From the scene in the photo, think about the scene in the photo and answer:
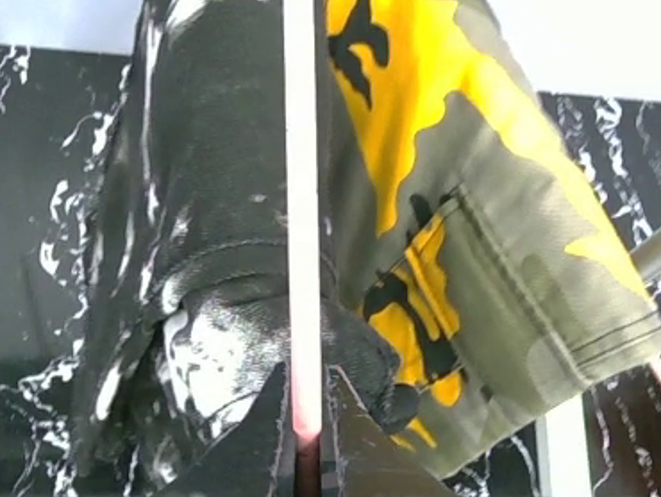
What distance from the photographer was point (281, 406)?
0.376 feet

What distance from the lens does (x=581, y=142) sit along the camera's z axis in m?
0.675

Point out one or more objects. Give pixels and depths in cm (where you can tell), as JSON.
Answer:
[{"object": "black trousers", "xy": [197, 217], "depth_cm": 17.2}, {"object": "thin pink hanger", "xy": [304, 217]}]

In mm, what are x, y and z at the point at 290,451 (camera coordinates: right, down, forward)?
(-6, 28, 95)

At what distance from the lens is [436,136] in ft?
1.199

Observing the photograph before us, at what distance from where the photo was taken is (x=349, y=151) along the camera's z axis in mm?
426

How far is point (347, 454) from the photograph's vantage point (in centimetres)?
9.3

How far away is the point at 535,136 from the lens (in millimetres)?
333

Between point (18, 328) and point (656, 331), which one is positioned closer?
point (656, 331)

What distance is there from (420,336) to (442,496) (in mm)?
326

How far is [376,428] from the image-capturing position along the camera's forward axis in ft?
0.344

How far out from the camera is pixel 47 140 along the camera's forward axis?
557 millimetres

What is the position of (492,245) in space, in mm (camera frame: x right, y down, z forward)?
(78, -1, 338)

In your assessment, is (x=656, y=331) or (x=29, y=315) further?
(x=29, y=315)

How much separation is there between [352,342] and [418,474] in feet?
0.243

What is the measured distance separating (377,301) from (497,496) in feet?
0.639

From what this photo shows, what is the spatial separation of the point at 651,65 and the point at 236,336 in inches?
24.98
